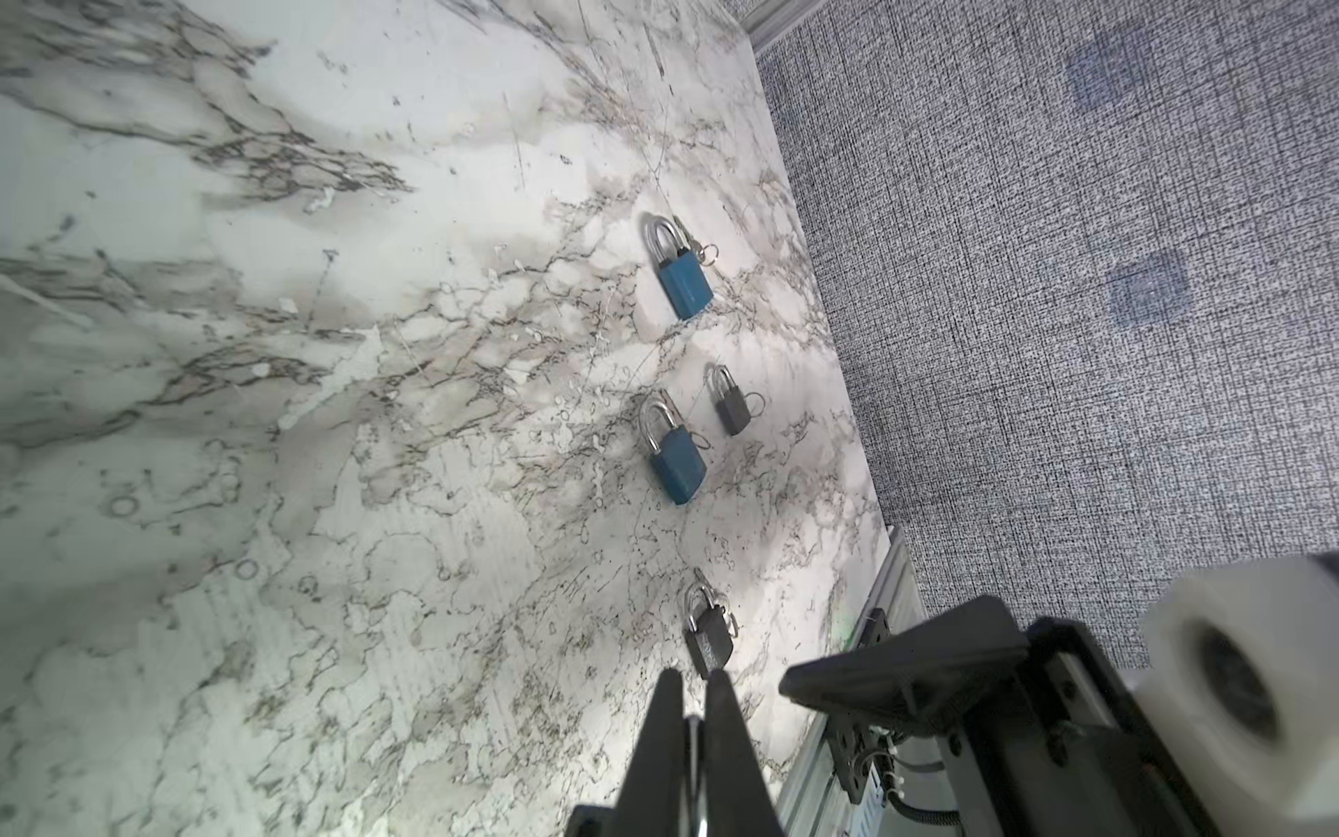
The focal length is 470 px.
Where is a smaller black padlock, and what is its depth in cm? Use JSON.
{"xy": [732, 408], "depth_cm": 37.2}
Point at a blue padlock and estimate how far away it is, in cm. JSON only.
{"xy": [676, 259], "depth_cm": 34.3}
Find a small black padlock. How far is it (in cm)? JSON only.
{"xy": [708, 623], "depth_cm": 28.9}
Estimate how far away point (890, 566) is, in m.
0.65
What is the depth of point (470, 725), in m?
0.18
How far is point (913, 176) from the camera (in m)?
0.63
